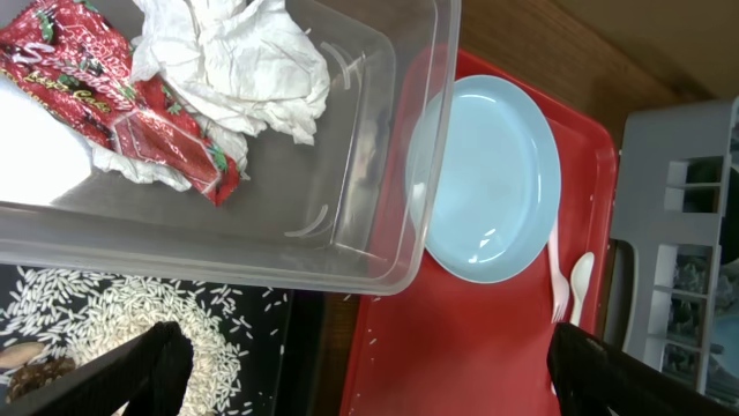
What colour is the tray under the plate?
The tray is red.
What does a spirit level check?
A spirit level checks whether a surface is level or upright.
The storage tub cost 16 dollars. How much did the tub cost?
The tub cost 16 dollars.
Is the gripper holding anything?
No, the gripper isn't holding anything.
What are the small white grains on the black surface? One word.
Rice
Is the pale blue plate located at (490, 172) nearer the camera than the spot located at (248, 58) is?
No
